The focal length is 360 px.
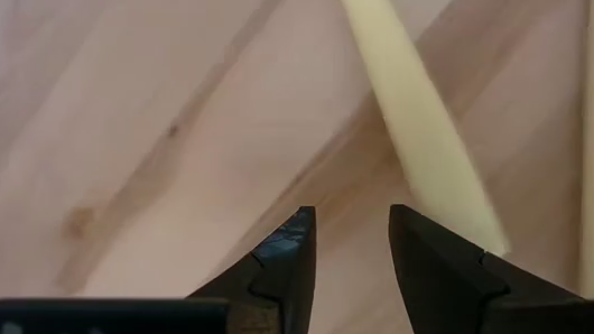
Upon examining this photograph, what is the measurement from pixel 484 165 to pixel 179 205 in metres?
0.109

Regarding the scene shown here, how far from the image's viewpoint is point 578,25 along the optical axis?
102mm

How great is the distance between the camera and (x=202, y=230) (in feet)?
0.455

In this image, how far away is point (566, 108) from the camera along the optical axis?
0.106 m

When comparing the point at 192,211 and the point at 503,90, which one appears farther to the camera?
the point at 192,211

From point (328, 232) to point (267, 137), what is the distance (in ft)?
0.131

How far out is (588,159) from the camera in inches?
4.06

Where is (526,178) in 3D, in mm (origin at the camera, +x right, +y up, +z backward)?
(73, -4, -112)

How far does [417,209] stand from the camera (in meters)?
0.120

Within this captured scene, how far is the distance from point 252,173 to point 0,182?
0.109 metres

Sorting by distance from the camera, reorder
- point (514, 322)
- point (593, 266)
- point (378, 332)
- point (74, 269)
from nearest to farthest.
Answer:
point (514, 322) < point (593, 266) < point (378, 332) < point (74, 269)

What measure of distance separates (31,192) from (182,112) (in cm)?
7.5

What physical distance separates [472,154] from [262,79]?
7.4cm

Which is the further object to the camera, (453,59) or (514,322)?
(453,59)

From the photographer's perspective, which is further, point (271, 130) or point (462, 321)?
point (271, 130)

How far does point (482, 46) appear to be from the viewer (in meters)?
0.109

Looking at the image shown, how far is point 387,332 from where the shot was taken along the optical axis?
0.129 metres

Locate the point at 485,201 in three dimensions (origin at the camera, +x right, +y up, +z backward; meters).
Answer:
(0.060, -0.011, -0.113)

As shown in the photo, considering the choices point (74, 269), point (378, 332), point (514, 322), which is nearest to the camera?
point (514, 322)

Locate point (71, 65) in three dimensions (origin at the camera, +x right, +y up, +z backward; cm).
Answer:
(-8.6, 3.9, -14.1)

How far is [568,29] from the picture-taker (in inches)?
4.06

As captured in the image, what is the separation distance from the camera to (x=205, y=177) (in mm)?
135

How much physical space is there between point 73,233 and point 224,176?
7.1 cm
